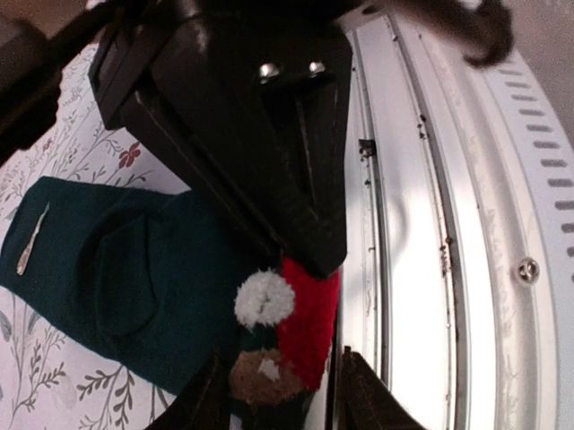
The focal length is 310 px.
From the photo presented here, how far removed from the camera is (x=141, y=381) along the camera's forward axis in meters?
0.11

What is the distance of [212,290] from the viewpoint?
0.11 meters

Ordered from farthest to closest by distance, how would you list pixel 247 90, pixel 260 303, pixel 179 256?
pixel 179 256, pixel 260 303, pixel 247 90

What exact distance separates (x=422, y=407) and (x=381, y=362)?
23 millimetres

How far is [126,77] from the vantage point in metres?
0.07

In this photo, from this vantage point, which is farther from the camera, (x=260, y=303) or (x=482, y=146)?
(x=482, y=146)

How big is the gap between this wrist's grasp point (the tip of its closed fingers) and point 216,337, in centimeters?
2.6

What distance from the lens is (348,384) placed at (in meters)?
0.08

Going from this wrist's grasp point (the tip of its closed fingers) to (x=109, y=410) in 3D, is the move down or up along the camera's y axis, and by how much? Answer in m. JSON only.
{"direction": "down", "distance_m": 0.041}

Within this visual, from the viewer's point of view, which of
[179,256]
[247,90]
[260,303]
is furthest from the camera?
[179,256]

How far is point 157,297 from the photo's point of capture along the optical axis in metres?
0.11

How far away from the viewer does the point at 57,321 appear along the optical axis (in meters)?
0.13

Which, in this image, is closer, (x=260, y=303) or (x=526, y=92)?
(x=260, y=303)

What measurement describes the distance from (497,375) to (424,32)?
194 millimetres

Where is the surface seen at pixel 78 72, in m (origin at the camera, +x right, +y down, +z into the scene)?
(-0.227, -0.154, 0.261)

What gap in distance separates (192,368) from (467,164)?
0.14m

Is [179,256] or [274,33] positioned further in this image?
[179,256]

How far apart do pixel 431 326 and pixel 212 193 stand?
0.290 feet

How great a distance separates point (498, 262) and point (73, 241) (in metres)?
0.21

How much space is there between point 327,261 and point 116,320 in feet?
0.31

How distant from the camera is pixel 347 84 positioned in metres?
0.09

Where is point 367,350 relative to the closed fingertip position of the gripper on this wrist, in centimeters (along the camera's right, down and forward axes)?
(2.9, -0.2, 0.5)

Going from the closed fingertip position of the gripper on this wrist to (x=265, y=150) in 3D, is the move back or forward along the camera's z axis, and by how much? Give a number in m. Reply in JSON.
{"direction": "back", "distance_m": 0.024}

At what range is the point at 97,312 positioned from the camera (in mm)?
117

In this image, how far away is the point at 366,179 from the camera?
13.0 cm

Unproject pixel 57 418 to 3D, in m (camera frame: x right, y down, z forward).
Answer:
(-0.121, 0.111, 0.105)

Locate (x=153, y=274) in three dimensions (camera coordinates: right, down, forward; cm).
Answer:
(-5.5, 2.7, 12.0)
